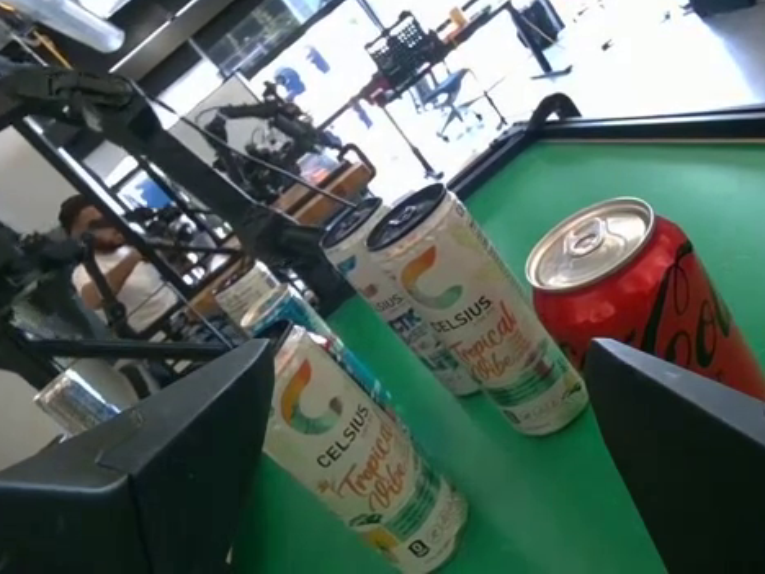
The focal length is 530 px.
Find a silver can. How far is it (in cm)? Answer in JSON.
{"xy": [430, 246], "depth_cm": 27.9}
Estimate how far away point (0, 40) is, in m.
3.311
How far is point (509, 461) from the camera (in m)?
0.334
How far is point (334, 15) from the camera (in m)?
3.486
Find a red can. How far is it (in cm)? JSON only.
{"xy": [615, 270], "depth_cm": 19.7}
